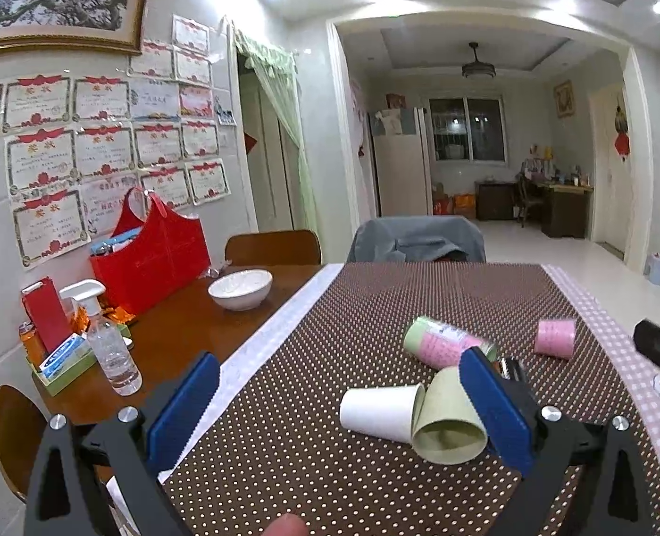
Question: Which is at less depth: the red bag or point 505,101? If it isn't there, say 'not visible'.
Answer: The red bag.

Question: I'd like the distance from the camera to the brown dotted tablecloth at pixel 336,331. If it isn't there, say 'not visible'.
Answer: That's 53.3 cm.

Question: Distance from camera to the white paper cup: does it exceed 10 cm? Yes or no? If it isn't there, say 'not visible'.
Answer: Yes

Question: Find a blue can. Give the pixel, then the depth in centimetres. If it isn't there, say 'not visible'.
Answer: not visible

